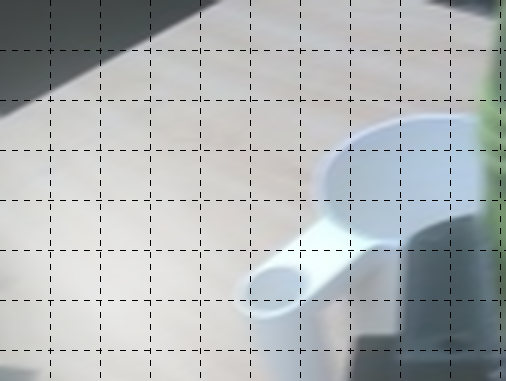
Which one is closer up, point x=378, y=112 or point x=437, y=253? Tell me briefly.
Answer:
point x=437, y=253
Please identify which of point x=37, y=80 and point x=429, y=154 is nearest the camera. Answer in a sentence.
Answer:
Point x=429, y=154 is the nearer one.
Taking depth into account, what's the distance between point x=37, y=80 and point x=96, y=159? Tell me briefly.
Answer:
Looks like 72.9 cm.
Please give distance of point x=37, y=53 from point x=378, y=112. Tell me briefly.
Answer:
approx 80.2 cm
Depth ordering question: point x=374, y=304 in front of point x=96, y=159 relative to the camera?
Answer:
yes
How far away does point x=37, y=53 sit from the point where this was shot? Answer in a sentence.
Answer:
The camera is 121.6 cm from point x=37, y=53.
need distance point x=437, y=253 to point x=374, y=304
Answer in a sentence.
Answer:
I'd say 18.5 cm.
